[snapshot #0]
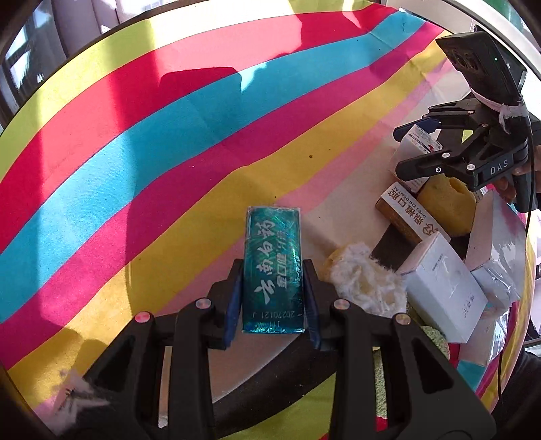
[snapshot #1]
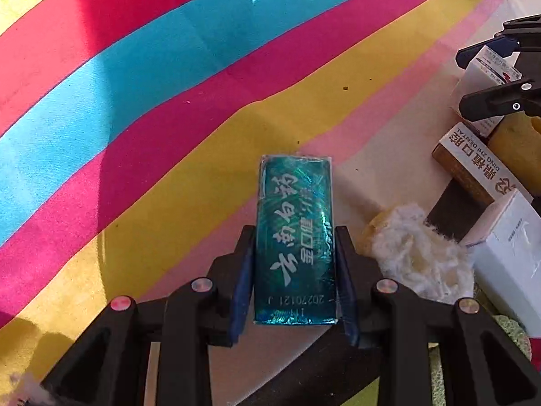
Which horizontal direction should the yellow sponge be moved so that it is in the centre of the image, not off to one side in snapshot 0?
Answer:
left
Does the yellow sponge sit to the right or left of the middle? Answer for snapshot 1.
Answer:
right
